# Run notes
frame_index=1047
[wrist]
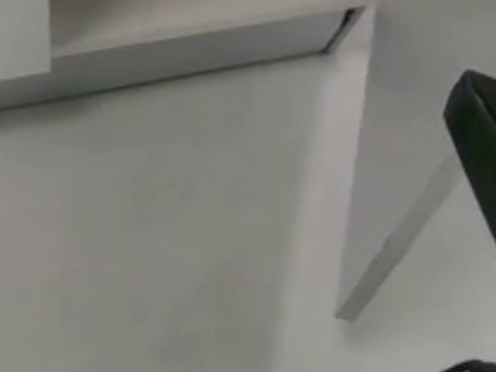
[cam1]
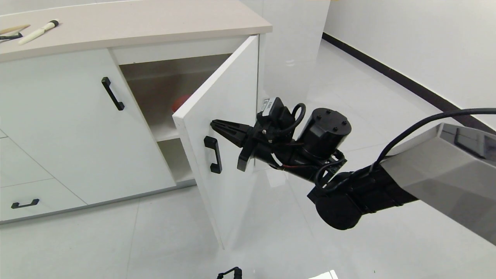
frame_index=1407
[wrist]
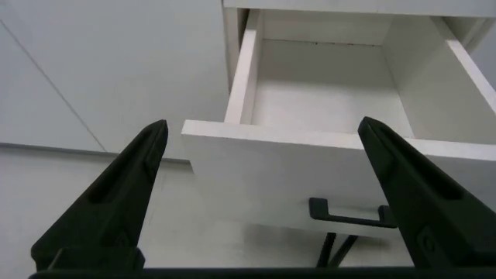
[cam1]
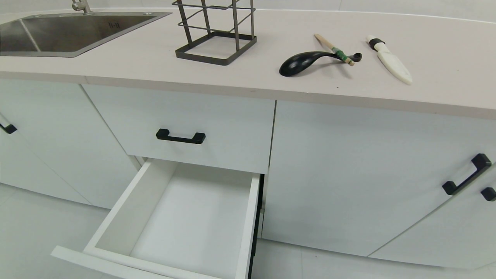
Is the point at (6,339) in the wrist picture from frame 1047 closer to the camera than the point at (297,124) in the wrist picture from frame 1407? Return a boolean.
false
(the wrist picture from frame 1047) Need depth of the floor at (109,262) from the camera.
approximately 77.9 cm
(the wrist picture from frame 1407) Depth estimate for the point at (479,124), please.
approximately 30.4 cm
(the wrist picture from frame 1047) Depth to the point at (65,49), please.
approximately 76.4 cm
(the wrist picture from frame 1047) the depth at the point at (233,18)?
approximately 82.9 cm
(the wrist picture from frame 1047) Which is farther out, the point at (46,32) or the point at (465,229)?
the point at (465,229)
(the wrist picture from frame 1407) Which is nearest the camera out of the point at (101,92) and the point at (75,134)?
the point at (101,92)
